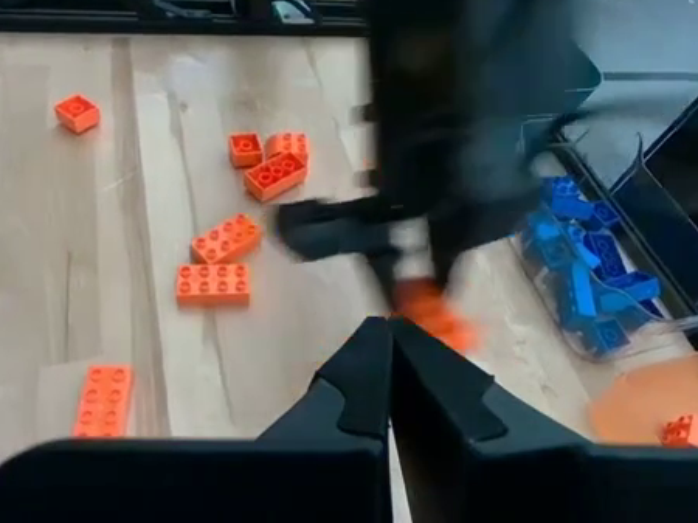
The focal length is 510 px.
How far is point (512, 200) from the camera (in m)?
0.249
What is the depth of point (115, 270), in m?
0.456
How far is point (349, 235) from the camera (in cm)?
27.0
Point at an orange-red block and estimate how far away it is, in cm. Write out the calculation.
Location: (104, 398)
Edge pixels: (81, 398), (129, 405)
Size in the image = √((129 − 81)² + (405 − 398)²) = 49 px
Physical size ≈ 3.4 cm
Depth = focal length × physical size / size in the image = 510 × 3.4 / 49 = 35.4 cm
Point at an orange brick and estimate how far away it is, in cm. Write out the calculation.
Location: (233, 238)
Edge pixels: (196, 260), (257, 225)
Size in the image = √((257 − 196)² + (260 − 225)²) = 70 px
Physical size ≈ 6.7 cm
Depth = focal length × physical size / size in the image = 510 × 6.7 / 70 = 48.8 cm
